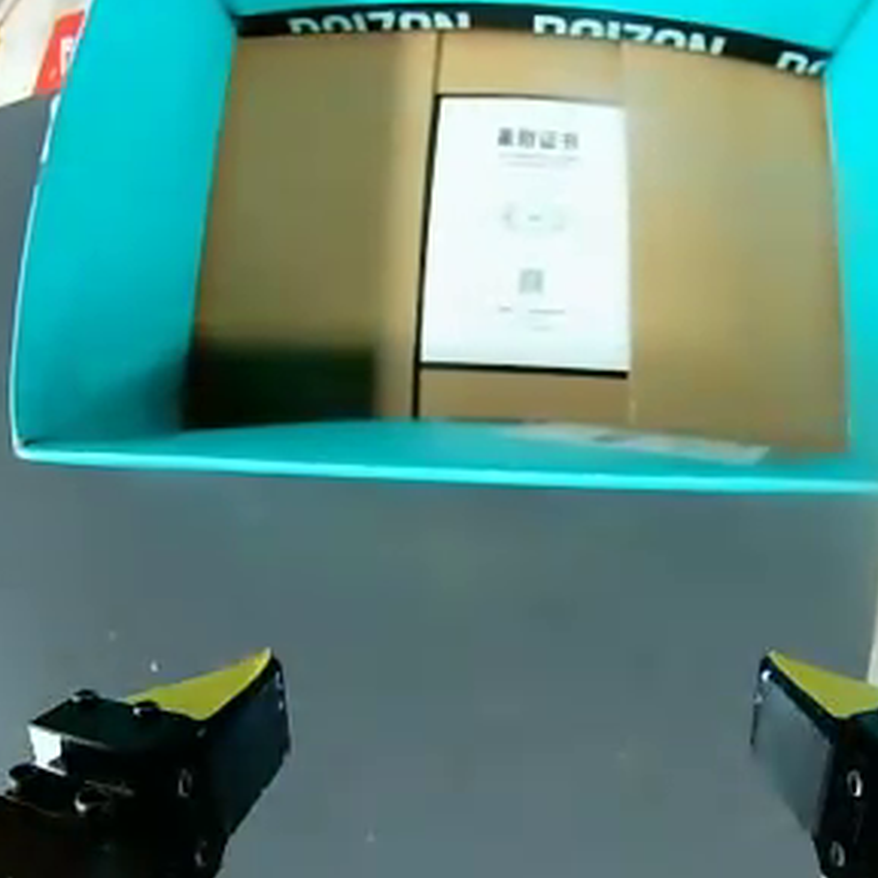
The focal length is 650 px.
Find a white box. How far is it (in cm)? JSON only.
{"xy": [527, 277], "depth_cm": 34.6}
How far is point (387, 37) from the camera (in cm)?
33.8
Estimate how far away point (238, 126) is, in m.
0.337
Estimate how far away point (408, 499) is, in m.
0.349
